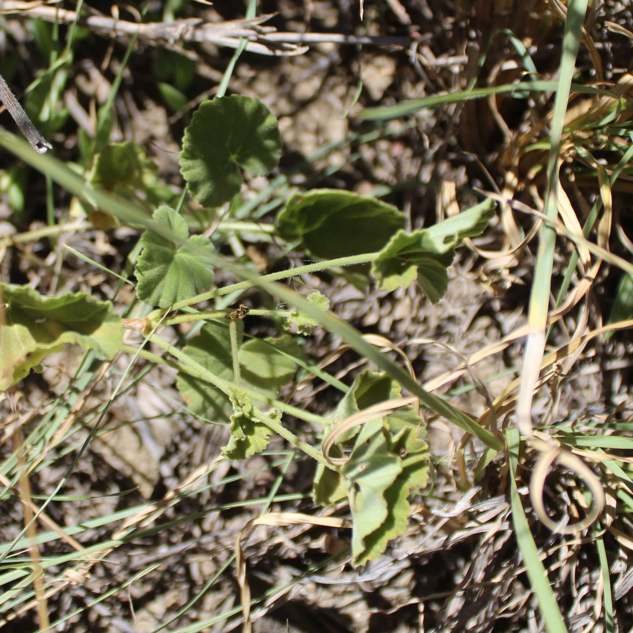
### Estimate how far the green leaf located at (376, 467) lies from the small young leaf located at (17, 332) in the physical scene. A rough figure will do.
About 0.08 m, straight-line.

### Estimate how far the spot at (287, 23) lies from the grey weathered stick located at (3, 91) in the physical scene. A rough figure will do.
About 0.08 m, straight-line.

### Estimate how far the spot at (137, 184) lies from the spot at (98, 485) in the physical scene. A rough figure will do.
About 0.08 m, straight-line.

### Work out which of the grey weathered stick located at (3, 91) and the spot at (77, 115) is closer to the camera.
The grey weathered stick located at (3, 91).

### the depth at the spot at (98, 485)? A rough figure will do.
It's 0.22 m away.

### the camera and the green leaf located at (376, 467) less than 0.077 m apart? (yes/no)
No.

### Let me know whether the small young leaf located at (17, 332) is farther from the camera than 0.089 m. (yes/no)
Yes.

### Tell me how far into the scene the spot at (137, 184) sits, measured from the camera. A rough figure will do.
Roughly 0.21 m.

